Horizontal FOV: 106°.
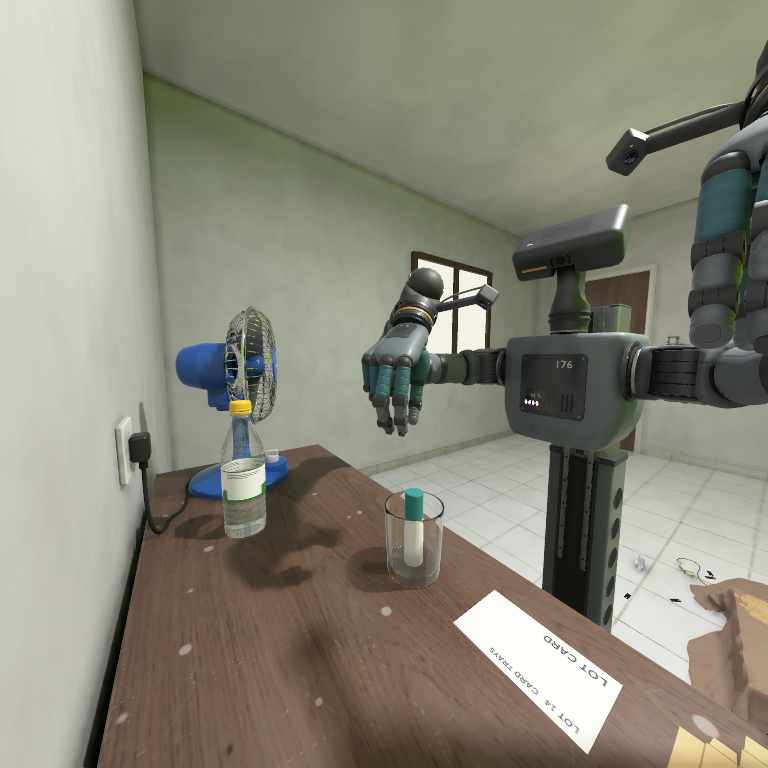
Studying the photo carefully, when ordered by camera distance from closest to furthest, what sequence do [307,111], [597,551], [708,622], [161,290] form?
[597,551], [708,622], [161,290], [307,111]

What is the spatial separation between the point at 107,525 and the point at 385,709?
1.144 feet

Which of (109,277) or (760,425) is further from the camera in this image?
(760,425)

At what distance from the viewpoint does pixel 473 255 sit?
10.432 ft

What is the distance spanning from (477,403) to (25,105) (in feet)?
11.63

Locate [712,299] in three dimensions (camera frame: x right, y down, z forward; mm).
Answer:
(149, -38, 130)

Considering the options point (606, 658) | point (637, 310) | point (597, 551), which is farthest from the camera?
point (637, 310)

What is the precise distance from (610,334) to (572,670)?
47.7 cm

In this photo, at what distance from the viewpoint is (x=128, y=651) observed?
0.925ft

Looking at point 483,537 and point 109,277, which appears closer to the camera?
point 109,277

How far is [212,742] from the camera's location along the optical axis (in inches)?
8.50

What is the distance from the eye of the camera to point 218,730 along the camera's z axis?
223 millimetres

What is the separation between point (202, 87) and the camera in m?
1.62

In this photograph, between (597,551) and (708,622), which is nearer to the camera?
(597,551)

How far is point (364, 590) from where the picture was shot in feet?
1.17

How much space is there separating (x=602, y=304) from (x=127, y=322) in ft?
14.02

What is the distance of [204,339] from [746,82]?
343.6 cm

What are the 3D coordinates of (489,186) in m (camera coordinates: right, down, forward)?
(0.948, -1.774, 2.572)

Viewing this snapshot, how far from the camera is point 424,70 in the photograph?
5.004 feet

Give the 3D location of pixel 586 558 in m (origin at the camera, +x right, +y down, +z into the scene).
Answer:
(0.488, 0.420, 0.690)

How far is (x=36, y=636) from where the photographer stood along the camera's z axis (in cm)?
17.0

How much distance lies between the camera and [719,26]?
1319 millimetres

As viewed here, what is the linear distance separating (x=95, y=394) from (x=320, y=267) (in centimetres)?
207.7
